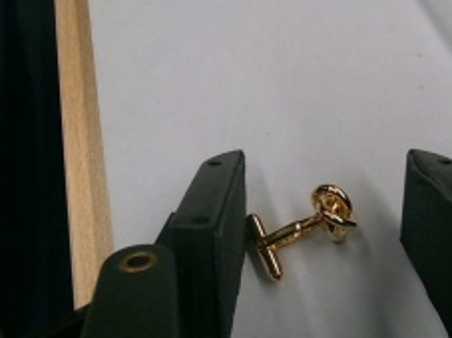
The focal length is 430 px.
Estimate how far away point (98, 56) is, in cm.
13.9
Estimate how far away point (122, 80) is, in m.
0.134
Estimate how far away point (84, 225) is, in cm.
11.2
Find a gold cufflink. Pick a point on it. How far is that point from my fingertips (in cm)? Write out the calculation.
Where the fingertips would meet: pixel (324, 180), depth ≈ 11.2 cm
Gold cufflink: pixel (329, 199), depth ≈ 10.7 cm
Ahead = object depth - fingertip depth = 10.7 - 11.2 = -0.5 cm
Right of the fingertips ≈ 0.1 cm
Down from the fingertips ≈ 0.5 cm
Total distance = √(ahead² + right² + down²) = √((-0.5)² + 0.1² + 0.5²) = 0.7 cm
